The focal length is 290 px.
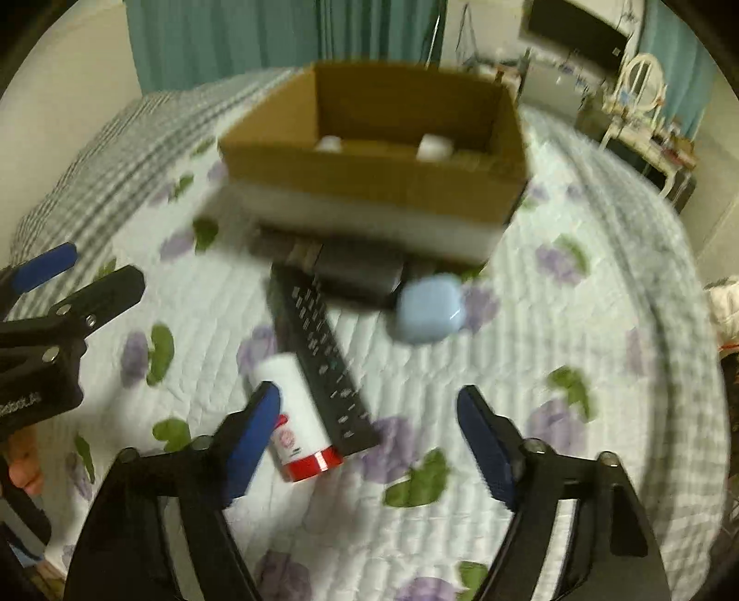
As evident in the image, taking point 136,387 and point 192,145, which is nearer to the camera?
point 136,387

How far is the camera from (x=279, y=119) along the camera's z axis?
222 mm

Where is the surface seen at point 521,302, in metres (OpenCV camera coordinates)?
(0.120, -0.007, 0.202)

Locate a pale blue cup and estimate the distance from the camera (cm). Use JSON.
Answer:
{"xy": [427, 308], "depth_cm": 20.0}

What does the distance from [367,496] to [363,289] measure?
0.145 metres

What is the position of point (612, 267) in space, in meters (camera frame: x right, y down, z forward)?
(0.241, -0.043, 0.203)

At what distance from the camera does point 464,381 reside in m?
0.185

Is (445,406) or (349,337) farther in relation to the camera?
(349,337)

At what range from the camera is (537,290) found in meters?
0.204

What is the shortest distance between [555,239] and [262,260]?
0.278 meters

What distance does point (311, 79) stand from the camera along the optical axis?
0.241 meters

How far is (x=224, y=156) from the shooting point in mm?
171

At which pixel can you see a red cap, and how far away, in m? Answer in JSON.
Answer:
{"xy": [314, 464], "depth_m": 0.142}

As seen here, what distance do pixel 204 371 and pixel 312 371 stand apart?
86 mm

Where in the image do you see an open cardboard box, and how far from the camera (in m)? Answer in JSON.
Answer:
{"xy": [379, 185], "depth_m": 0.167}

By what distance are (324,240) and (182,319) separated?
139mm

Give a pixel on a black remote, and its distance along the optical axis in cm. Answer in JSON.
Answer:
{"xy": [319, 356], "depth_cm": 18.0}

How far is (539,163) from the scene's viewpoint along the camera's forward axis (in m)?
0.304

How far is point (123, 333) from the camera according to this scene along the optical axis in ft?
0.609

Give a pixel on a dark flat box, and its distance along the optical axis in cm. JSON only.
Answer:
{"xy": [351, 273], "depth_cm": 20.9}

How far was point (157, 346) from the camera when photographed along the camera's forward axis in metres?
0.181

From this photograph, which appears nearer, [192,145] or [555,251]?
[555,251]
